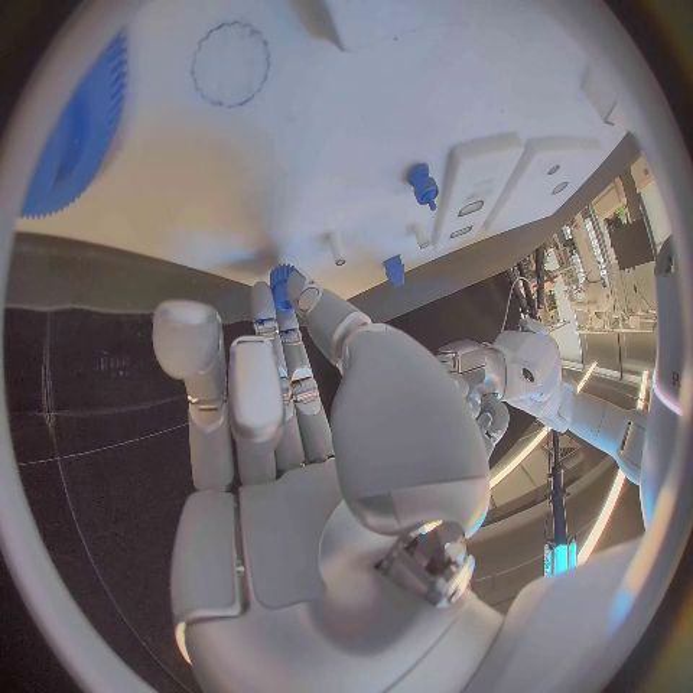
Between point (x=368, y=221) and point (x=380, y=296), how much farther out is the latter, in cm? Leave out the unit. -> 21.0
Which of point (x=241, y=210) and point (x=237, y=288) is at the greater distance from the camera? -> point (x=237, y=288)
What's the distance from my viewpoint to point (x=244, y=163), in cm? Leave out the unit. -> 6.1
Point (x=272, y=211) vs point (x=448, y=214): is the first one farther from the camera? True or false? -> False
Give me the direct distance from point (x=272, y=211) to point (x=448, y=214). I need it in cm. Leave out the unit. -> 13.0
